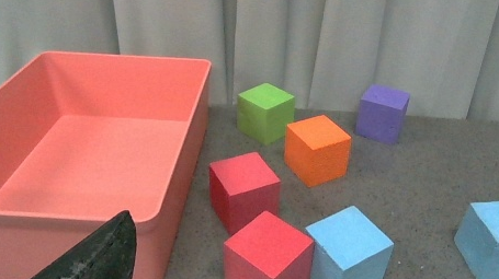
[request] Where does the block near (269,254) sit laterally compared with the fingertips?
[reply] 15 millimetres left.
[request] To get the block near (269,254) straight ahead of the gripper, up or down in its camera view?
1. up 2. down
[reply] 2
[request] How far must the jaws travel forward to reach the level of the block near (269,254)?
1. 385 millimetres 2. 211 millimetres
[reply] 2
